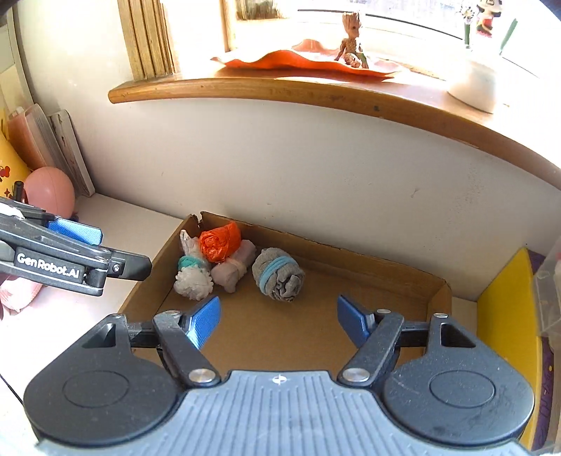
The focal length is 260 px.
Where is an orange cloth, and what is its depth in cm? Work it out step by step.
Pixel: (219, 242)
Edges: (201, 251), (241, 236)
Size in the image = √((241 - 201)² + (251 - 236)²) = 43 px
True size ≈ 6.6 cm
Distance from the camera = focal length · true size / size in the image = 260 · 6.6 / 43 = 39.9 cm
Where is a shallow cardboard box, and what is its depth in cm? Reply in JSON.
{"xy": [259, 333], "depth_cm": 35.4}
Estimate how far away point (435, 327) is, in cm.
7.6
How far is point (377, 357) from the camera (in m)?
0.07
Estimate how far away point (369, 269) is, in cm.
38.7
